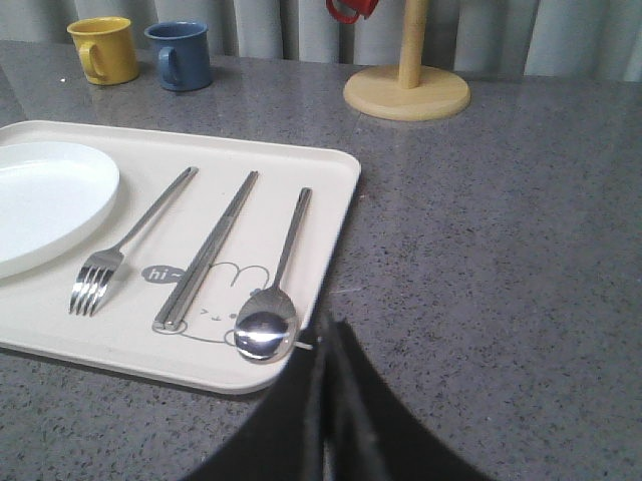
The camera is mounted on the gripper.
which is deeper the surface at (473,126) or the surface at (534,432)
Format: JSON
Answer:
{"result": "surface at (473,126)"}
which is deeper the surface at (32,52) or the surface at (461,437)
Format: JSON
Answer:
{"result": "surface at (32,52)"}
which is deeper the surface at (259,42) or the surface at (591,444)
Format: JSON
Answer:
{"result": "surface at (259,42)"}
